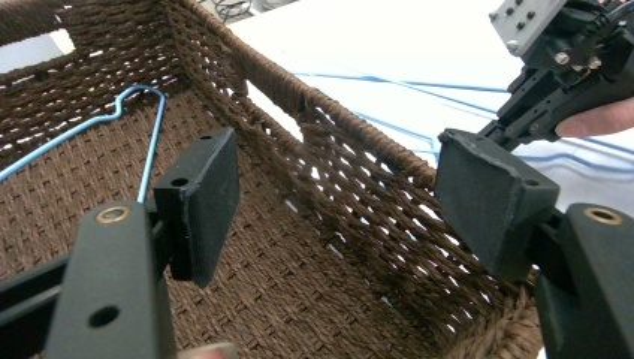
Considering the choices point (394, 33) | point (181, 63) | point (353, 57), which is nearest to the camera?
point (181, 63)

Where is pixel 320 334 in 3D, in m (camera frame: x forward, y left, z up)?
(0.202, -0.002, -0.097)

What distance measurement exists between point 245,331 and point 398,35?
1.400ft

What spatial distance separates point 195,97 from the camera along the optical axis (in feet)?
1.169

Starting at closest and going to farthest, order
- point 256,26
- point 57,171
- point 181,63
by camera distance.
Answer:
point 57,171, point 181,63, point 256,26

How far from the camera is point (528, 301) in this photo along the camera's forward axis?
10.5cm

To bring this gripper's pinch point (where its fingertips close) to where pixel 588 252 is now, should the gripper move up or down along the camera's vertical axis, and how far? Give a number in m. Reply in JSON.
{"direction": "down", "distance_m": 0.018}

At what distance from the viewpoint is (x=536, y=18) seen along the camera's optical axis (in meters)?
0.190

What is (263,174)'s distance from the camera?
0.942 ft

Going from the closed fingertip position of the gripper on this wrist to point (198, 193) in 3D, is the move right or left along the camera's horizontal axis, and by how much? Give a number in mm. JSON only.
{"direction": "left", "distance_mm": 33}

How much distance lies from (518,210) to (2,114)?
1.281 feet

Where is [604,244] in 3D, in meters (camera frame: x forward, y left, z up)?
(0.063, -0.056, -0.013)

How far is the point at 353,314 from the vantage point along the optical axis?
20.9 cm

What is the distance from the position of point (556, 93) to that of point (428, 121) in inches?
4.85

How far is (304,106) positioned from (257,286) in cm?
12.4

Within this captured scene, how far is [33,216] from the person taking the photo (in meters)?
0.258

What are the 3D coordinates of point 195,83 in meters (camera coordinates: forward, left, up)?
(0.344, 0.130, 0.103)

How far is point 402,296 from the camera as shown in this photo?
207mm

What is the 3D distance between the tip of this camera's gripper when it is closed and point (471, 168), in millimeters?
43

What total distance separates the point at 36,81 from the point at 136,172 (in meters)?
0.120

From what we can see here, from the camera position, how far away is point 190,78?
350 mm

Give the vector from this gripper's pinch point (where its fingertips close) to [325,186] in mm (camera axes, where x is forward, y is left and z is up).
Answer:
(103, -1, -9)

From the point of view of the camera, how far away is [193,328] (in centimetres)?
20.4

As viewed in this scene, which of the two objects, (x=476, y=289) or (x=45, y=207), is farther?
(x=45, y=207)

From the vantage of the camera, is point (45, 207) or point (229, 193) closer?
point (229, 193)

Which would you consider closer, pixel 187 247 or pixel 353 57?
pixel 187 247

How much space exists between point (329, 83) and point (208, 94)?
14.1 centimetres
